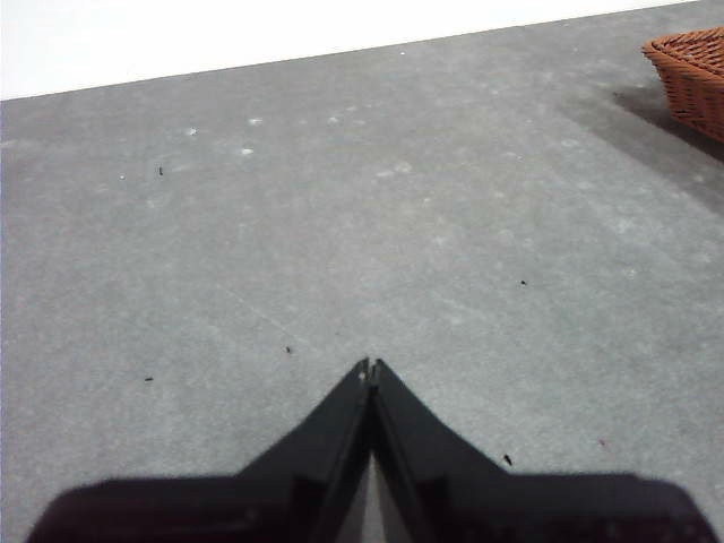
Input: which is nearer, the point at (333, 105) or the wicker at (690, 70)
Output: the wicker at (690, 70)
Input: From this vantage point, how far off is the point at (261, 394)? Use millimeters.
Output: 257 millimeters
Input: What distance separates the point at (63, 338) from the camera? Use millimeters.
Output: 296 millimeters
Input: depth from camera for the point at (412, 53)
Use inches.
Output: 27.5 inches
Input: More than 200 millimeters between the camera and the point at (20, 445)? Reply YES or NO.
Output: YES
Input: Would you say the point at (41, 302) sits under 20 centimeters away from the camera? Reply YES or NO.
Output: NO
